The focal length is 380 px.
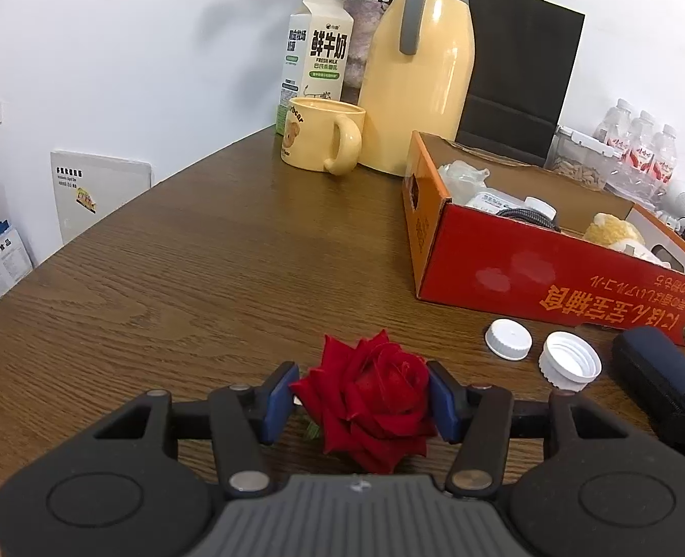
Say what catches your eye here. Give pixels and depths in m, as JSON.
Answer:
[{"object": "red rose", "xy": [364, 399], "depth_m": 0.125}, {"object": "desk", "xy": [185, 268], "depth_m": 0.239}]

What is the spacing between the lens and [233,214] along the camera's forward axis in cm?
31.4

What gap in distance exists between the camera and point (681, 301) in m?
0.222

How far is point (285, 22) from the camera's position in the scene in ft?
1.989

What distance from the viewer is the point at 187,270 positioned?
0.237m

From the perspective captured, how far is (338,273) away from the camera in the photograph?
0.262 metres

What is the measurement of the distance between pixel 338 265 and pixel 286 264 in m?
0.037

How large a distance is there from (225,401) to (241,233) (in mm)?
209

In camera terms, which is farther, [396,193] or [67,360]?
[396,193]

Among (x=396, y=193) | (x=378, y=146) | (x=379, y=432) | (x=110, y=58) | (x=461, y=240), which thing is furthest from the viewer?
(x=110, y=58)

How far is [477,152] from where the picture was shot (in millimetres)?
399

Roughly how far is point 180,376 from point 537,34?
0.629 m

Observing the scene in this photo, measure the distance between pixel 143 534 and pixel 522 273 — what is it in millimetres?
237

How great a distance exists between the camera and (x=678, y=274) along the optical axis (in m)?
0.208

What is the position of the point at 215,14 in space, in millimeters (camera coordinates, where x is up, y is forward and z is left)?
(538, 613, 269)

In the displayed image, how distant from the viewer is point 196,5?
60.6 centimetres

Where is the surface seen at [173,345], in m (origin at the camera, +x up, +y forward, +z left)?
(-0.035, 0.181, 0.088)

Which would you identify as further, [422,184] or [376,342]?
[422,184]
